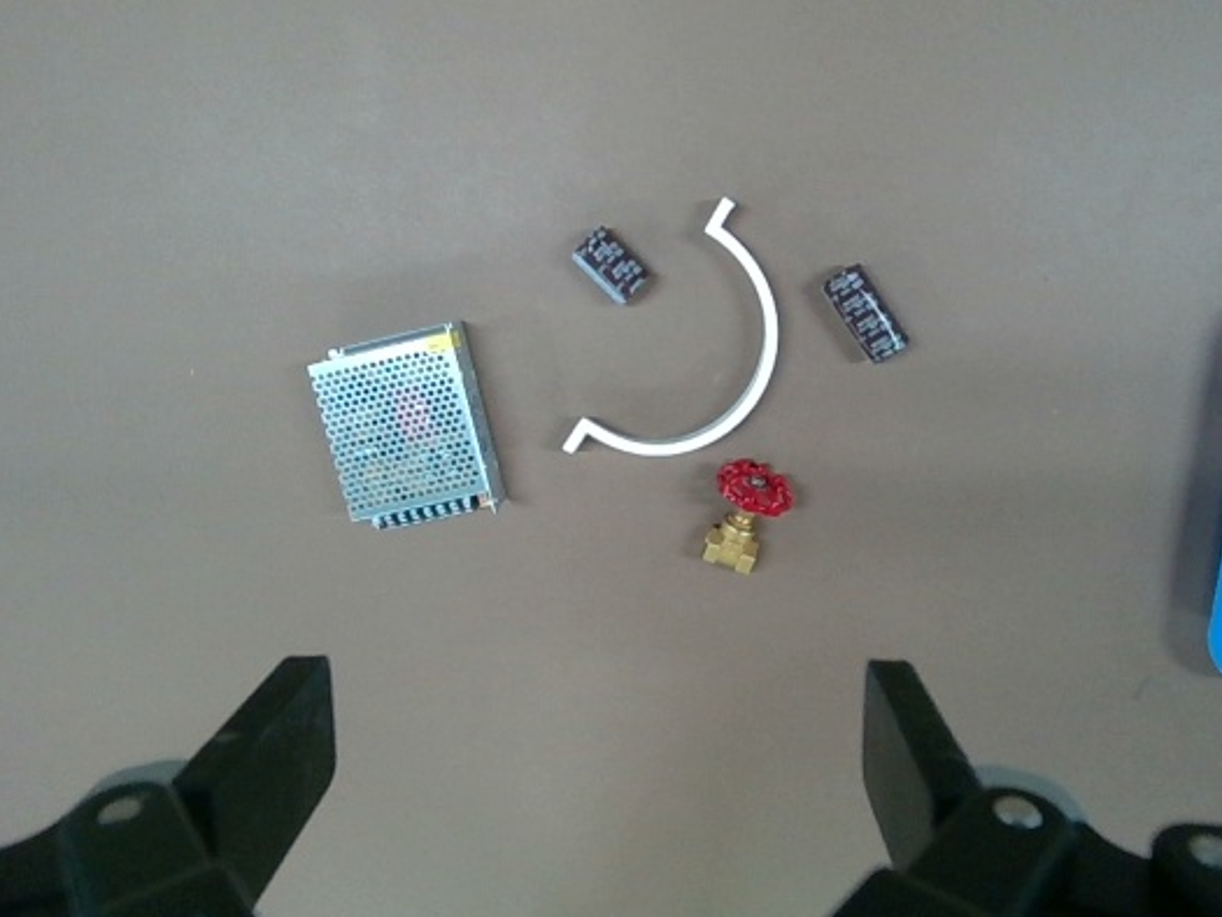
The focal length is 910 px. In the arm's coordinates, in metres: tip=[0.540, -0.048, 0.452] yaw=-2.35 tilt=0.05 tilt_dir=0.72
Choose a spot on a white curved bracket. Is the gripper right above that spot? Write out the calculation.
White curved bracket: at (718, 429)
Going straight down, the gripper lands at: (671, 401)
Offset right in the picture ≈ 0.031 m
Offset up in the picture ≈ -0.017 m
Picture right, in the arm's axes = (cos(yaw), sin(yaw)) = (cos(-2.35), sin(-2.35)) = (-0.703, -0.711)
Picture up, in the arm's axes = (-sin(yaw), cos(yaw)) = (0.711, -0.703)
Move = offset right × picture right + offset up × picture up = 0.031 × (-0.703, -0.711) + (-0.017) × (0.711, -0.703) = (-0.034, -0.010) m
Goal = tip + move = (0.540, -0.048) + (-0.034, -0.010) = (0.506, -0.058) m
Length of the move = √((-0.034)² + (-0.010)²) = 0.035 m
Lined up (within 0.02 m)? 0.035 ≥ 0.02, so no
